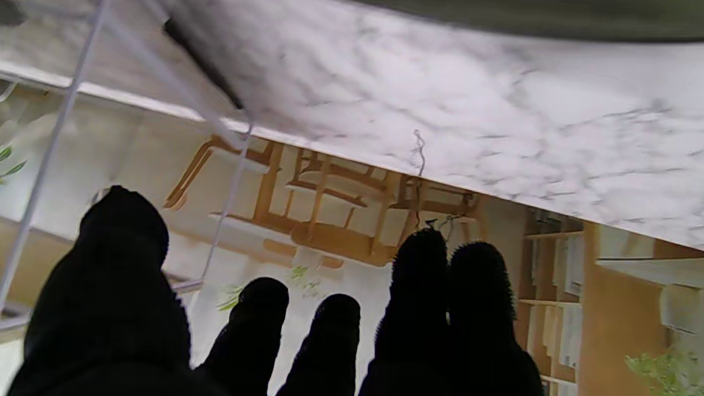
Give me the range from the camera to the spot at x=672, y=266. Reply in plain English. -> Close to 78.0 cm.
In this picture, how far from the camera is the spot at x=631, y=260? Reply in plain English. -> Around 76.8 cm.
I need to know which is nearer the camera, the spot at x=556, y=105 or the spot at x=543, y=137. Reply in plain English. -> The spot at x=556, y=105, it seems.
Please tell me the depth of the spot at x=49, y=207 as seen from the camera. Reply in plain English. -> The spot at x=49, y=207 sits about 69.3 cm away.
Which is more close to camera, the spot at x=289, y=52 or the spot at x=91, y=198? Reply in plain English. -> It's the spot at x=289, y=52.
